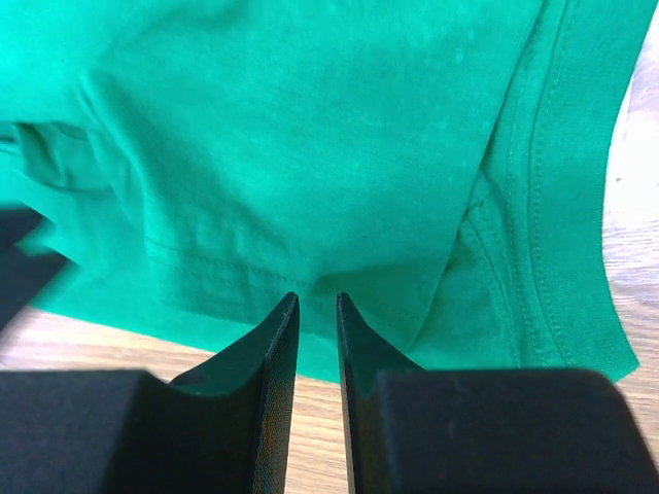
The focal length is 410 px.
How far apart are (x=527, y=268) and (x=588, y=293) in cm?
2.0

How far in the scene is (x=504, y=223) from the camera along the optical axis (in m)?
0.13

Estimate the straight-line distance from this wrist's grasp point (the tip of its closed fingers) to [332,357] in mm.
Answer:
39

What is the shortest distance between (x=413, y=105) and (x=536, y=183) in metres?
0.04

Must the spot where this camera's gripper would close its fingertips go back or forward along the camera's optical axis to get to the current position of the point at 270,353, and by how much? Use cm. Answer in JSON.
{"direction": "back", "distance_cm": 5.5}

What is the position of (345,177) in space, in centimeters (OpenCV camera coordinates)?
(0.5, -2.5, 13.9)

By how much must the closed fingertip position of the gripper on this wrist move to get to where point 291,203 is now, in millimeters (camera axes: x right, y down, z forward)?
(-9, -37, 2)

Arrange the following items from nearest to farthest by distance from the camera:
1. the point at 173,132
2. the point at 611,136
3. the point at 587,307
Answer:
1. the point at 611,136
2. the point at 587,307
3. the point at 173,132

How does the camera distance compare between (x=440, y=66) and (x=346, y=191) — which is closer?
(x=440, y=66)

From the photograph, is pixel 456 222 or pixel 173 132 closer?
pixel 456 222

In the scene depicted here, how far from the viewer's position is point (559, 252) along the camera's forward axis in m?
0.13

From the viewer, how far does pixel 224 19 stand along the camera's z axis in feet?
0.44

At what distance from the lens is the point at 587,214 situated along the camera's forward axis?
121mm

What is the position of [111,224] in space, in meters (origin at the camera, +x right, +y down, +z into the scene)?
(-0.112, -0.012, 0.203)

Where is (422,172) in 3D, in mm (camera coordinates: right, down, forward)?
(29, -25, 129)

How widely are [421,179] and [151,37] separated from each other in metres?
0.11

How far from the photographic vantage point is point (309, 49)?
5.04 inches

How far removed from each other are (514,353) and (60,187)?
0.690ft

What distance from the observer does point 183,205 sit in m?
0.15

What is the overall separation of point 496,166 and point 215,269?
0.10 metres

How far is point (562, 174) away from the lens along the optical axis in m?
0.12

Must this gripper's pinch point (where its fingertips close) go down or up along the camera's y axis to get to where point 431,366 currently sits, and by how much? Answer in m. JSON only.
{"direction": "down", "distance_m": 0.026}

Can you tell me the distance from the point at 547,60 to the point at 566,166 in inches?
1.18

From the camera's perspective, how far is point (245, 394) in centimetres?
7.1

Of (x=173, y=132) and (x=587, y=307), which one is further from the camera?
(x=173, y=132)

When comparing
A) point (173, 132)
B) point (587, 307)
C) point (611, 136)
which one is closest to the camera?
point (611, 136)

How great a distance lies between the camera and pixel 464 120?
12.0 cm
